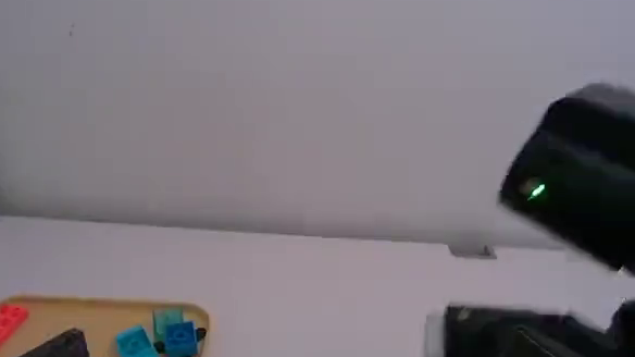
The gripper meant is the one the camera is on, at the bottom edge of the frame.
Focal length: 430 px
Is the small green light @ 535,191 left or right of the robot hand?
Right, I think.
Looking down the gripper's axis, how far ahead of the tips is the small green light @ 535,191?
10.8 cm along the approach axis.
